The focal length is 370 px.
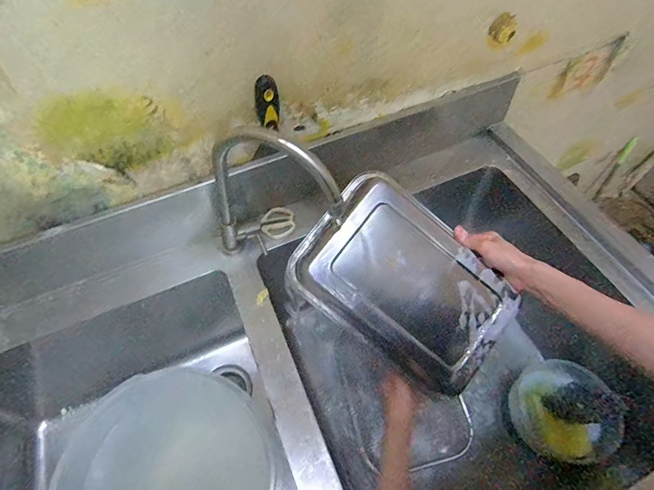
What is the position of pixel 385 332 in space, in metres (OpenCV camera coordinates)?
(0.077, 0.115, 0.484)

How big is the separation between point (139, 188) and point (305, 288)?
11.27 inches

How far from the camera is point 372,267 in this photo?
0.486 meters

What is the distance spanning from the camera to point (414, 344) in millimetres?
480

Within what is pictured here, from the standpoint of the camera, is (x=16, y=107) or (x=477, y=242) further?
(x=477, y=242)

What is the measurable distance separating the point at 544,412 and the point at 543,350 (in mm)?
162

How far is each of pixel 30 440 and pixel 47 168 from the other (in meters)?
0.575

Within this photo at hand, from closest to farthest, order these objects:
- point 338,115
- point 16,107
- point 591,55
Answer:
point 16,107 → point 338,115 → point 591,55

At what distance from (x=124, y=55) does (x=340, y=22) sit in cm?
26.8

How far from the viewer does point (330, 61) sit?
0.521m

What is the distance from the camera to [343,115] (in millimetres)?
601

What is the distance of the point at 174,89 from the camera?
44.8cm

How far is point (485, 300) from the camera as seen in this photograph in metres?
0.490

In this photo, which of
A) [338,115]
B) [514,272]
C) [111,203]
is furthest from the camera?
[338,115]

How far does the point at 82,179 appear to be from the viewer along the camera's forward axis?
1.612 feet

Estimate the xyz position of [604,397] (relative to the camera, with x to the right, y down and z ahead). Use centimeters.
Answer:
(44.0, 24.2, 58.5)

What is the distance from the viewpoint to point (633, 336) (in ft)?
1.256

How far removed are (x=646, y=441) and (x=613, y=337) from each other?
26.5cm

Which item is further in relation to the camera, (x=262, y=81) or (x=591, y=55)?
(x=591, y=55)

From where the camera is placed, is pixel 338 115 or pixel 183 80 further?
pixel 338 115

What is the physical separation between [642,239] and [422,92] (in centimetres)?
119.9

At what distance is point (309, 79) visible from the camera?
1.732 feet

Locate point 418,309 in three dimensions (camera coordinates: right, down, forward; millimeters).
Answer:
(121, 85, 484)
